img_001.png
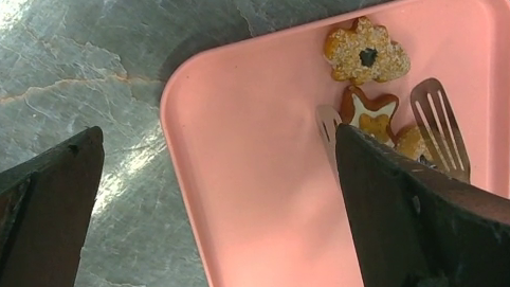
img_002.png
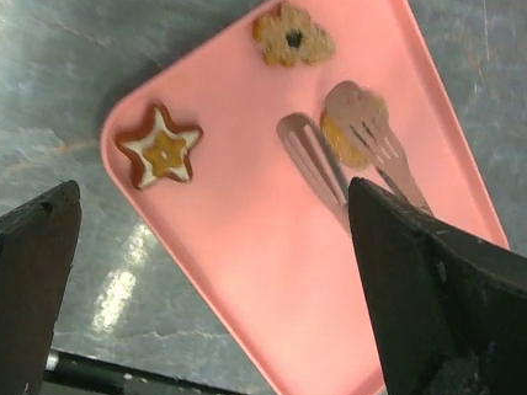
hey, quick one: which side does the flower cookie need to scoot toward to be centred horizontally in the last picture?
Right
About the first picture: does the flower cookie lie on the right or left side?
Right
